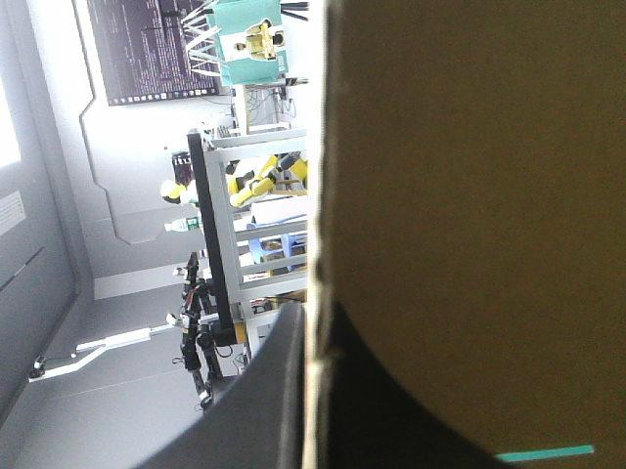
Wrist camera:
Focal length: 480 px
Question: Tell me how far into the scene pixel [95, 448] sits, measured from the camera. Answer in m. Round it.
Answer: 3.48 metres

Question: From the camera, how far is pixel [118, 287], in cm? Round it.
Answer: 517 centimetres

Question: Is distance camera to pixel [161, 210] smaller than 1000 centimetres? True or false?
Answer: True

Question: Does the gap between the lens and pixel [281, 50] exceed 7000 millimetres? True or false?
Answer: False

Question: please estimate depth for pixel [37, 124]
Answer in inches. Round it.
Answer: 182 inches

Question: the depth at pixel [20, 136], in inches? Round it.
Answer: 171 inches

